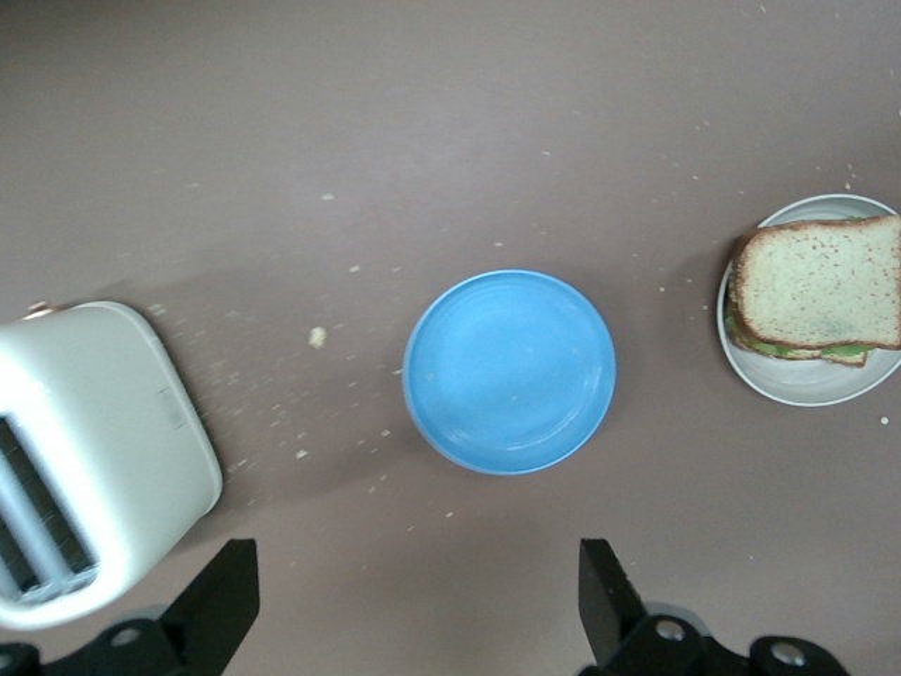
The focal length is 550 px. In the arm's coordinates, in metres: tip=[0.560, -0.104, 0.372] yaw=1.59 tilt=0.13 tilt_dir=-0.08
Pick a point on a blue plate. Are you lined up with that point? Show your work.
Blue plate: at (508, 359)
Spot straight below the gripper: (448, 328)
Offset right in the picture ≈ 0.057 m
Offset up in the picture ≈ -0.031 m
Picture right, in the arm's axes = (cos(yaw), sin(yaw)) = (cos(1.59), sin(1.59)) = (-0.019, 1.000)
Picture up, in the arm's axes = (-sin(yaw), cos(yaw)) = (-1.000, -0.019)
Move = offset right * picture right + offset up * picture up = 0.057 * (-0.019, 1.000) + (-0.031) * (-1.000, -0.019) = (0.030, 0.058) m
New position = tip + move = (0.560, -0.104) + (0.030, 0.058) = (0.590, -0.046) m
Distance to move = sqrt(0.030^2 + 0.058^2) = 0.065 m
Lined up (within 0.02 m)? 0.065 >= 0.02, so no
